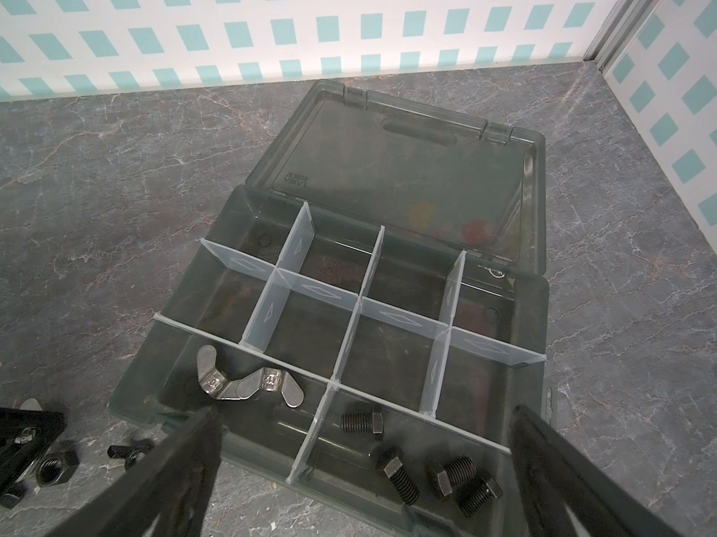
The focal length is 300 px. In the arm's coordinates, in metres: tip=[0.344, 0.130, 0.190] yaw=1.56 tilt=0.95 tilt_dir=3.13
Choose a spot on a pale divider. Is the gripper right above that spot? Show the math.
Pale divider: pixel (313, 433)
Where the gripper would land: (367, 432)
Gap right in the picture ~ -0.038 m
Gap up in the picture ~ -0.001 m
Picture right, in the arm's axes = (cos(yaw), sin(yaw)) = (cos(1.56), sin(1.56)) = (0.011, 1.000)
Picture up, in the arm's axes = (-sin(yaw), cos(yaw)) = (-1.000, 0.011)
Move = gap right * picture right + gap up * picture up = -0.038 * (0.011, 1.000) + (-0.001) * (-1.000, 0.011) = (0.001, -0.038) m
New position = tip + move = (0.344, 0.130) + (0.001, -0.038) = (0.345, 0.092) m
Length of the move = sqrt(0.001**2 + (-0.038)**2) = 0.038 m
Lined up (within 0.02 m)? 0.038 >= 0.02, so no
